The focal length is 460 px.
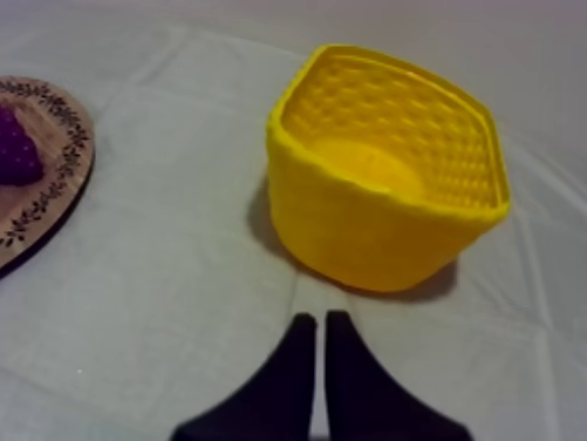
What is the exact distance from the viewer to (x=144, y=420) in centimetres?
24.0

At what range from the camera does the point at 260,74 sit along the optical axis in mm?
544

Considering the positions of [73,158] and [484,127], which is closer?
[73,158]

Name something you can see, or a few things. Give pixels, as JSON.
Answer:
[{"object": "basket", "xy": [383, 182]}]

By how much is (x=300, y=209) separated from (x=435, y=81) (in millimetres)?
220

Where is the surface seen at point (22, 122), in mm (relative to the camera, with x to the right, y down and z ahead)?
(-274, -97, 392)

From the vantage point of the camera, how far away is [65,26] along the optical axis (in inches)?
21.52

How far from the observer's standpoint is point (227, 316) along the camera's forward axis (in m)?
0.30

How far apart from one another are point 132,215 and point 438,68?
46.8cm

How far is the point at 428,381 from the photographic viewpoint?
29.8cm

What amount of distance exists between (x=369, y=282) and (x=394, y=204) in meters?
0.09

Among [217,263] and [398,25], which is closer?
[217,263]

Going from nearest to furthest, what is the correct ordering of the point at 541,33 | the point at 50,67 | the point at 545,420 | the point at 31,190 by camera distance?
the point at 545,420
the point at 31,190
the point at 50,67
the point at 541,33

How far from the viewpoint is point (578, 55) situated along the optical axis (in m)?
0.54

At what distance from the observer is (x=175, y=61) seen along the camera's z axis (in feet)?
1.73

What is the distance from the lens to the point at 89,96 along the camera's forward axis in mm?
444

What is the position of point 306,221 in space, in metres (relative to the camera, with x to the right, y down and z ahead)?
(0.009, 0.000, 0.306)

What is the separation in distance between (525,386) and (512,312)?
0.07 meters
